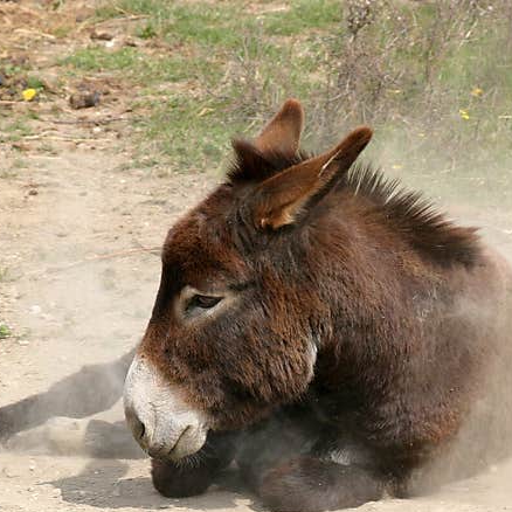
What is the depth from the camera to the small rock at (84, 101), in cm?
1328.9
